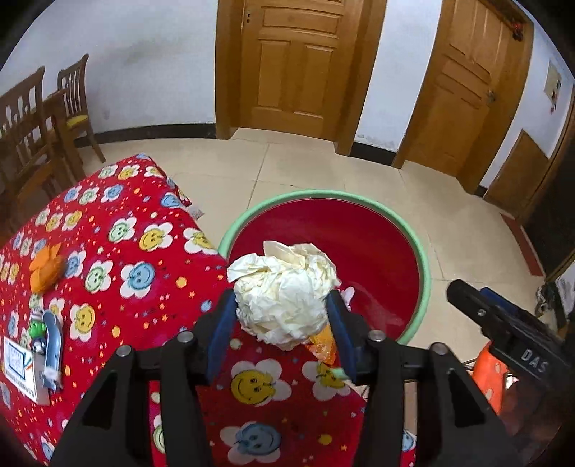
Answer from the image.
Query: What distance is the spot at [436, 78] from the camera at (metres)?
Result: 0.927 m
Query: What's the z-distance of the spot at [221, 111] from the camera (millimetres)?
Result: 1317 mm
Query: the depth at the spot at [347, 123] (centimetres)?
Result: 131.1 cm
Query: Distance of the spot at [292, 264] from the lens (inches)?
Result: 4.7 in
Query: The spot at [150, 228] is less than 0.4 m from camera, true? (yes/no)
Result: yes
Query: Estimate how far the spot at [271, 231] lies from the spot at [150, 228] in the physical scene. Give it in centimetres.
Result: 16.4 cm
